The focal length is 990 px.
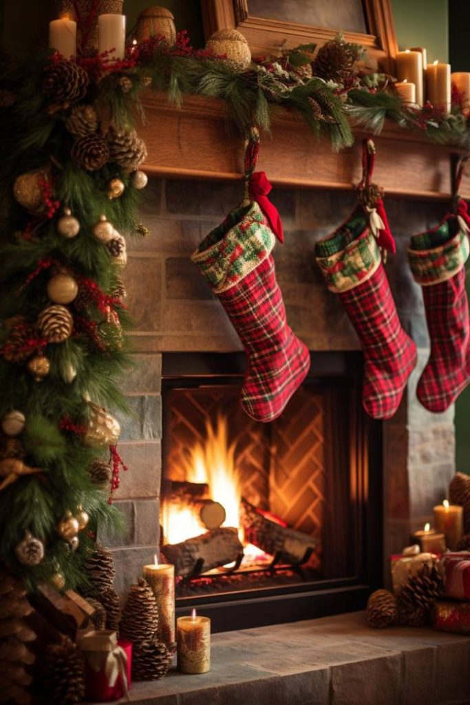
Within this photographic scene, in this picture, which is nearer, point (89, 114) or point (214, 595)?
point (89, 114)

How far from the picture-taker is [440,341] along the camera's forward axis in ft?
9.60

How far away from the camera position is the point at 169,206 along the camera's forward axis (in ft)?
8.41

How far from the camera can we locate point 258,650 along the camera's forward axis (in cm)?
253

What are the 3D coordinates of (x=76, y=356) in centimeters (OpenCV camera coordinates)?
(-35, 1, 218)

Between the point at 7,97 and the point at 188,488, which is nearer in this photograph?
the point at 7,97

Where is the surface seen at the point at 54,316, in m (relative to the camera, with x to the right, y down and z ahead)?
(-0.39, -0.08, 2.14)

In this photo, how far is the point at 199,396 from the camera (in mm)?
2932

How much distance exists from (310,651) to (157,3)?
1708mm

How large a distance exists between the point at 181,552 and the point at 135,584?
0.38 metres

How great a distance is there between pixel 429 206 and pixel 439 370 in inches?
20.3

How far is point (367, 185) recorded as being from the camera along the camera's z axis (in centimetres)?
269

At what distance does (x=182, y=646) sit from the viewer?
92.7 inches

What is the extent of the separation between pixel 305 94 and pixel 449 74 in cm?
61

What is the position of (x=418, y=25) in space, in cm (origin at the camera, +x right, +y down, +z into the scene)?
(55, -98, 297)

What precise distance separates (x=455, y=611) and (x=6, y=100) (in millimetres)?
1755

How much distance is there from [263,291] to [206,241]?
0.63 feet

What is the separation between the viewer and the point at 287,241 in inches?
109

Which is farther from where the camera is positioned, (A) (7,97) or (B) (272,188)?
(B) (272,188)

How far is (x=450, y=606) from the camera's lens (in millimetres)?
2699

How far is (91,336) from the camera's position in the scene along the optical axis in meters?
2.22
